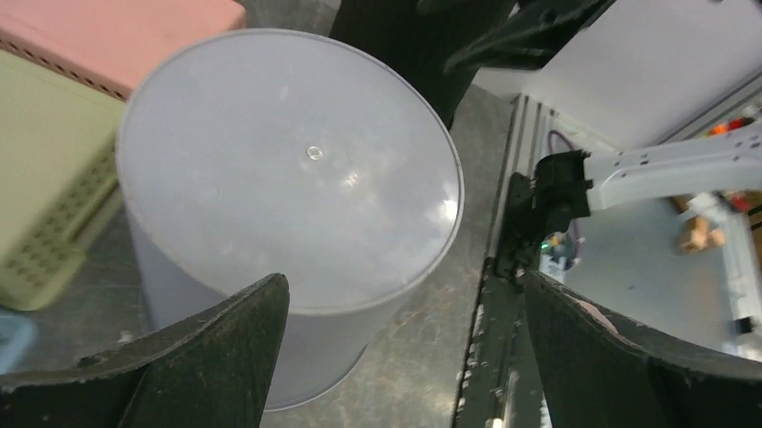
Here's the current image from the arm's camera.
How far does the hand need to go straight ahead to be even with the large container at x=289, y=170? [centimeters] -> 8.9
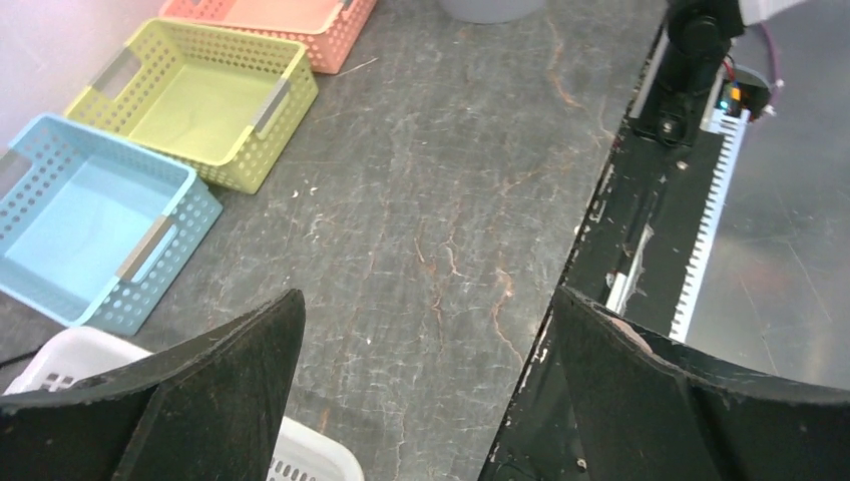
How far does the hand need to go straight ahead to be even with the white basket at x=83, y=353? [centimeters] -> 10.2
